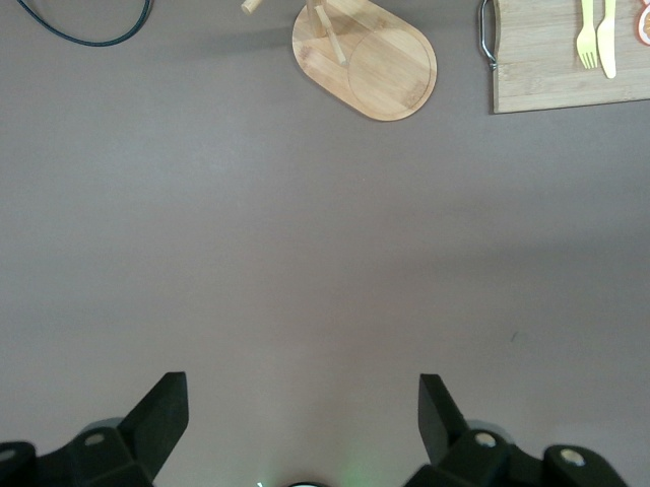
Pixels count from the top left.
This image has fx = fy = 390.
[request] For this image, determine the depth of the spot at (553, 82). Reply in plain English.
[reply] Maybe 56.0 centimetres.
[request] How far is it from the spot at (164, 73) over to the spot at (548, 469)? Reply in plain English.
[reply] Estimated: 64.7 centimetres.
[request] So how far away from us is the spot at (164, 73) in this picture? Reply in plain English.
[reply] Its depth is about 57.8 centimetres.
